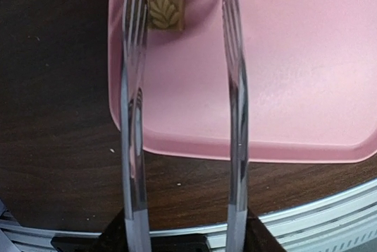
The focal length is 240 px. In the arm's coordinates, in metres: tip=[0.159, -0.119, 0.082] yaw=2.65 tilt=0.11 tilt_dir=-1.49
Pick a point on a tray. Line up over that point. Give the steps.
Tray: pixel (304, 59)
Going straight down, the gripper lands at: (192, 136)
Gap right in the picture ≈ 0.073 m
Gap up in the picture ≈ 0.056 m
Picture right, in the arm's axes = (cos(yaw), sin(yaw)) = (cos(2.65), sin(2.65)) = (-0.882, 0.472)
Picture up, in the arm's axes = (-sin(yaw), cos(yaw)) = (-0.472, -0.882)
Move = gap right · picture right + gap up · picture up = 0.073 · (-0.882, 0.472) + 0.056 · (-0.472, -0.882) = (-0.091, -0.015) m
Target = tip + move = (0.159, -0.119) + (-0.091, -0.015) = (0.068, -0.134) m
Distance to move = √((-0.091)² + (-0.015)²) = 0.092 m
Already lined up (within 0.02 m)? 0.092 ≥ 0.02, so no
